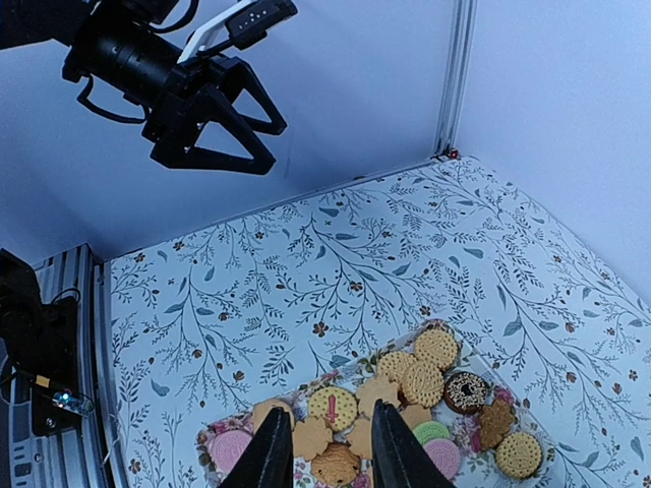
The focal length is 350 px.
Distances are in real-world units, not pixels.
Euclidean pixel column 264, row 400–pixel column 114, row 372 = 190 millimetres
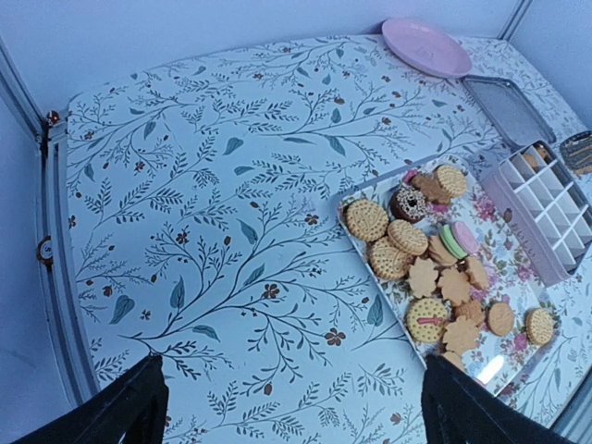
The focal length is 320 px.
Euclidean pixel column 214, row 304–pixel column 301, row 319 = 84 millimetres
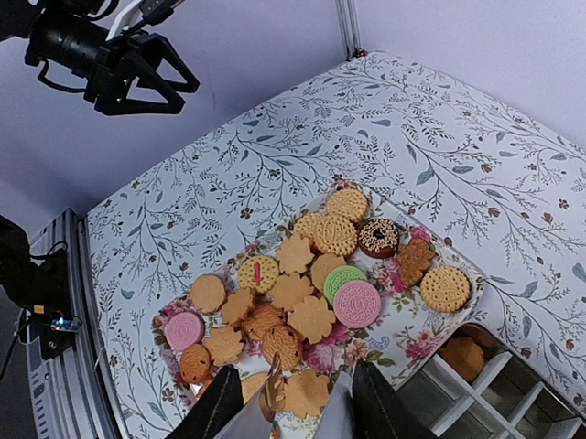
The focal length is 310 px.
Euclidean pixel column 360, row 136–pixel column 552, row 205 = 287 millimetres
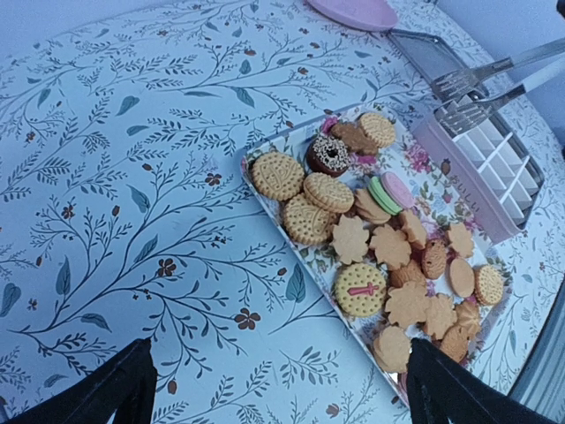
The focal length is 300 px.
Euclidean pixel column 448, row 367–pixel column 361, row 143 = 270 millimetres
